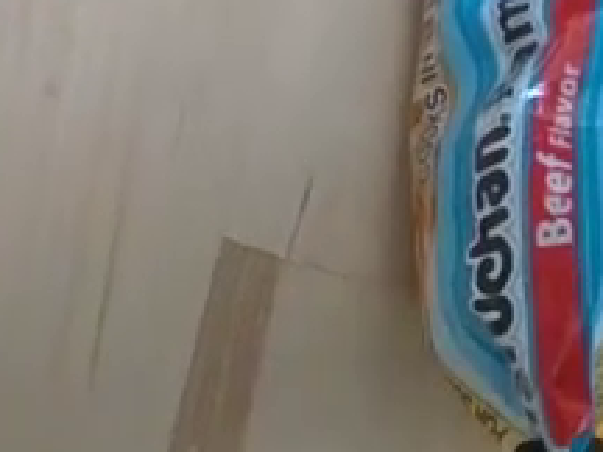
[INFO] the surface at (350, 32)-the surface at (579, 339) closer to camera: the surface at (579, 339)
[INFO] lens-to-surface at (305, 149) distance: 11.6 centimetres
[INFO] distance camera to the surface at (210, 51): 11.0 centimetres
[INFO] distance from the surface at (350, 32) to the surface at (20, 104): 4.1 centimetres
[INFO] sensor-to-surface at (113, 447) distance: 10.3 centimetres
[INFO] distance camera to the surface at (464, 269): 10.3 centimetres
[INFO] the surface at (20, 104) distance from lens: 10.0 centimetres
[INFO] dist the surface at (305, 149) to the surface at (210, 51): 1.6 centimetres
